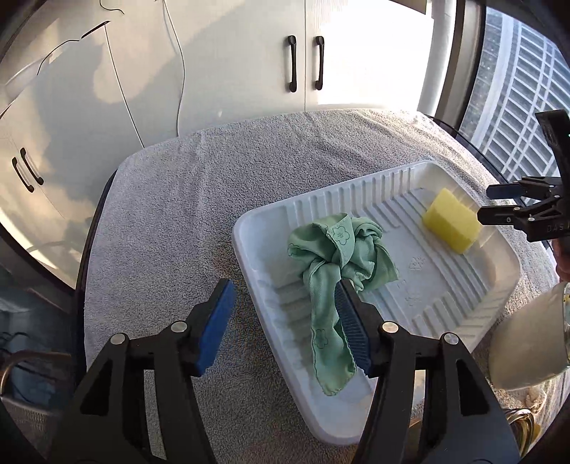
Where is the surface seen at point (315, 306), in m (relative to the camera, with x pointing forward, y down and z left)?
(0.139, 0.052, -0.022)

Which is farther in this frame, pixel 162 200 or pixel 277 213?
pixel 162 200

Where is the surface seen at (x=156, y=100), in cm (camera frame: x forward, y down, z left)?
(33.4, -25.6, 25.5)

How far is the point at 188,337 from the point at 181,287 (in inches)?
4.80

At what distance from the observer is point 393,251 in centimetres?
19.4

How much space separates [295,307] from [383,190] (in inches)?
6.31

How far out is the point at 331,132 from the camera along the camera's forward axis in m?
0.332

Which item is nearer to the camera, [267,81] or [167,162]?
[167,162]

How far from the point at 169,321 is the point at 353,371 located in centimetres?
14.9

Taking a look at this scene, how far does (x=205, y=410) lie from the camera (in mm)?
115

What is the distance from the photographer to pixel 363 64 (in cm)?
39.1

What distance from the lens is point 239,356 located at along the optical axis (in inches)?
5.65

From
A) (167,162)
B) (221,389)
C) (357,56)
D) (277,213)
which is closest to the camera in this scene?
(221,389)

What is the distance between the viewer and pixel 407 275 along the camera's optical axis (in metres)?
0.177

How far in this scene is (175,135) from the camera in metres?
0.413

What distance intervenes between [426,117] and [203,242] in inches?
21.67

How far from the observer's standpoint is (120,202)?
9.96 inches
